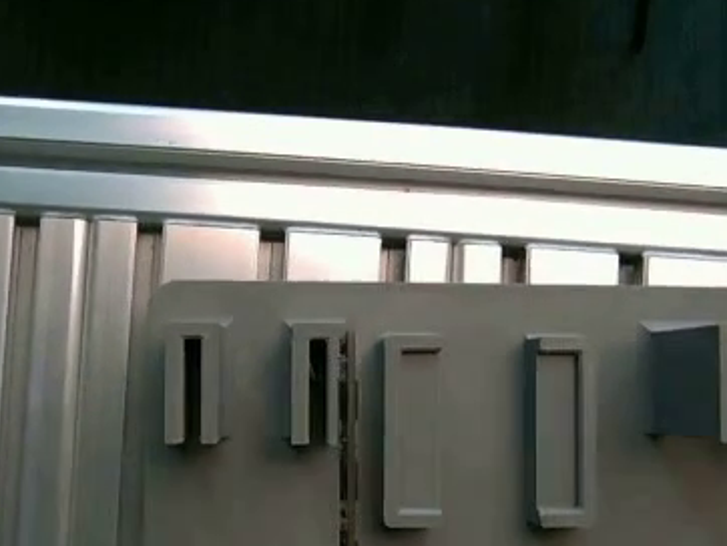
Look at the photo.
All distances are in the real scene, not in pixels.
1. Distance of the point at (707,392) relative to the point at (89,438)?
184 millimetres
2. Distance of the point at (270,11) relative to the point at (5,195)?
936 millimetres
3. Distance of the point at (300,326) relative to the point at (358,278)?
37 millimetres
